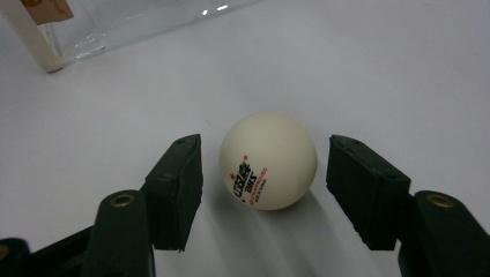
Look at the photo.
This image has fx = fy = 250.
[INFO] camera depth of the ping-pong ball: 3.4 inches
[INFO] width of the ping-pong ball in scene: 1.4 inches
